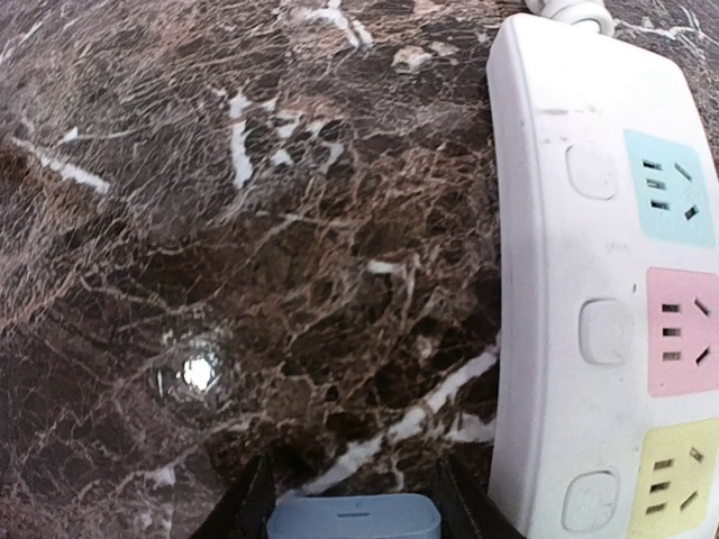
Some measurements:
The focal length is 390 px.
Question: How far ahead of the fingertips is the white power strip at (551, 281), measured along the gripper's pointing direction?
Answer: 0.009 m

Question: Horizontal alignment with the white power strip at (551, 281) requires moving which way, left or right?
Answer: right

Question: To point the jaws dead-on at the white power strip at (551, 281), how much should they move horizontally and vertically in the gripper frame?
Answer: right by 0.043 m; up by 0.052 m

